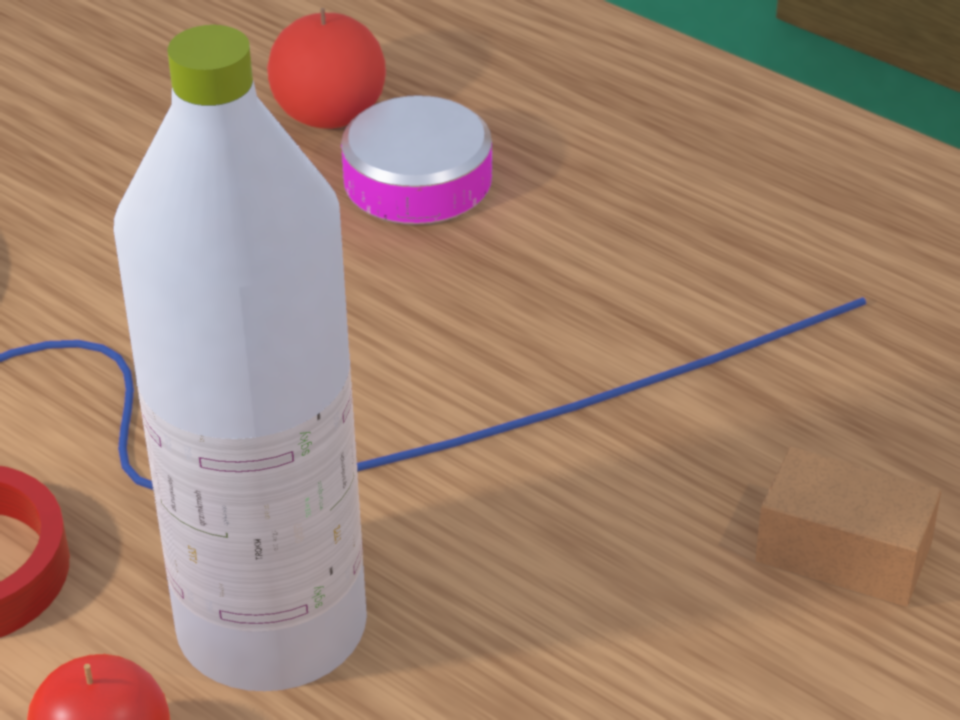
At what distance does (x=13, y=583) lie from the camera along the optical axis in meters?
0.984

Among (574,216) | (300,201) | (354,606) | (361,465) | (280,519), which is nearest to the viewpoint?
(300,201)

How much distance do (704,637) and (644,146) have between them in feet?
1.253

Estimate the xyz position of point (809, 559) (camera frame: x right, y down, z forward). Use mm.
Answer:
(153, 93, 1005)

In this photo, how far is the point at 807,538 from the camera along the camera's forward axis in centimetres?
99.7

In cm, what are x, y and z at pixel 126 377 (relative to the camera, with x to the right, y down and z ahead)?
(-18.3, 0.9, 111.9)

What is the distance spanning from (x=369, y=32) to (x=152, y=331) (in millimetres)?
471

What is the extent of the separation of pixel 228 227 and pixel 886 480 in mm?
363

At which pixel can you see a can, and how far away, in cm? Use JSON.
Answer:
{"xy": [417, 160], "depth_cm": 120.6}

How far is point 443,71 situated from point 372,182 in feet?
0.519

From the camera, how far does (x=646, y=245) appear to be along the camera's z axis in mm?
1203

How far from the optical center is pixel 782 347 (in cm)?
113.8

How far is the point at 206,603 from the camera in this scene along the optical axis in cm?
93.6

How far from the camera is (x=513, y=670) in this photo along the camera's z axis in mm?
973

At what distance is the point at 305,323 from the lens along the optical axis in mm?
840

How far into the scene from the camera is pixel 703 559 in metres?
1.024

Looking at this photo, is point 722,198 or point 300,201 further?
point 722,198

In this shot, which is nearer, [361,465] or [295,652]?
[295,652]
